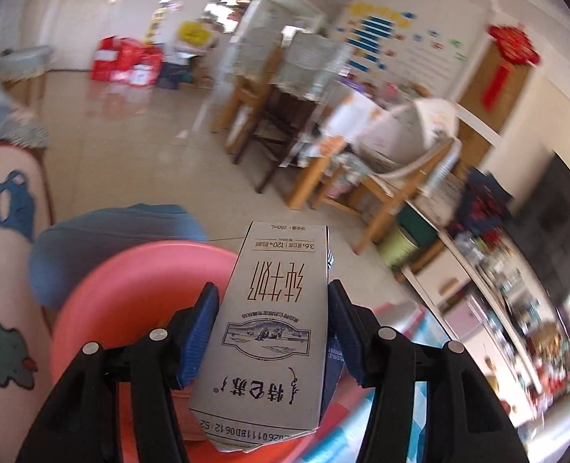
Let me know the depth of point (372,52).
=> around 5.5 feet
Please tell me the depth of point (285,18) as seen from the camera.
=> around 10.3 feet
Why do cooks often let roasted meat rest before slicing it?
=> Resting helps the meat hold on to more of its juices when it is cut.
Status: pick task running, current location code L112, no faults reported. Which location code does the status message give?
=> The location code is L112.
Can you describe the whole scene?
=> A black gripper holds a pale printed carton upside down in front of a round pinkish-red container. Behind it is a room with a shiny tiled floor, wooden chairs and a cluttered counter along the right side. Red packages sit on the floor at the far end, and a red decoration hangs on the wall.
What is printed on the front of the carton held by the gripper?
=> It has large dark characters, smaller text and a framed picture of a landscape on a pale background.
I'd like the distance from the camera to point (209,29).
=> around 6.6 feet
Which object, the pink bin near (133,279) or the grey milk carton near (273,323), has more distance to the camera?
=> the pink bin
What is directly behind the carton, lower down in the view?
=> A round pinkish-red container is behind the carton.
